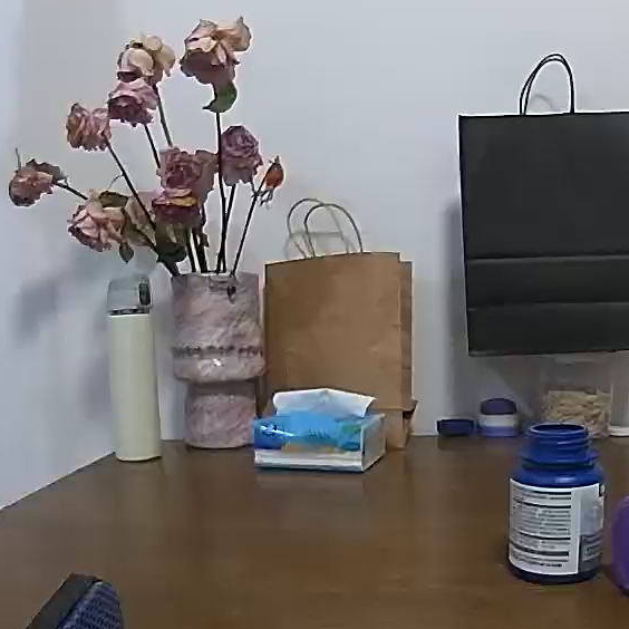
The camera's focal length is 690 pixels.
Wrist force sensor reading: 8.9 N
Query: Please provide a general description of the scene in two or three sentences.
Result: A brown wooden table stands against a pale wall and holds a vase of dried pink flowers, a pale bottle, a brown paper bag, and a pack of tissues. On the right, a blue container with a white label stands near the front, and a black bag with a looped handle is visible behind it. A few small containers are placed toward the back of the table.
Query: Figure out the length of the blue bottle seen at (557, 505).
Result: About 105 millimetres.
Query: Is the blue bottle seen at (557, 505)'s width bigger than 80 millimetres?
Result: No.
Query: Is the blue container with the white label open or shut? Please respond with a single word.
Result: Open
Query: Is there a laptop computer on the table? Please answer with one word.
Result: No
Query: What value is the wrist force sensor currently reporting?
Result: The wrist force sensor is reporting 8.9 N.
